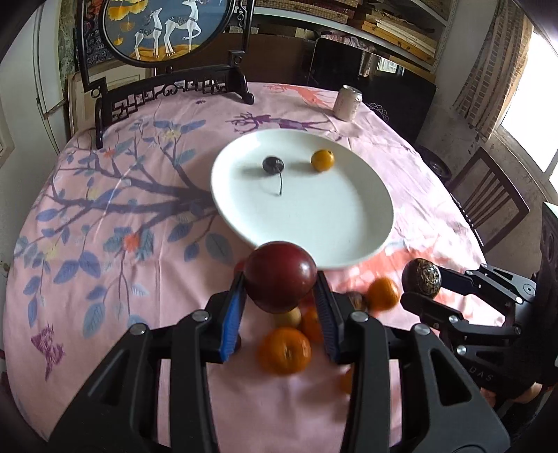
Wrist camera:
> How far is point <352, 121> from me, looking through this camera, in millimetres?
514 mm
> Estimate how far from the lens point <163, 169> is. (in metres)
0.29 m
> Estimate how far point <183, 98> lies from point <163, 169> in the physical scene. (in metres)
0.30 m
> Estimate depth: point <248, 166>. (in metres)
0.30 m
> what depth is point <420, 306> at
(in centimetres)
13 cm
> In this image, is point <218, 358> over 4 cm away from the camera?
yes
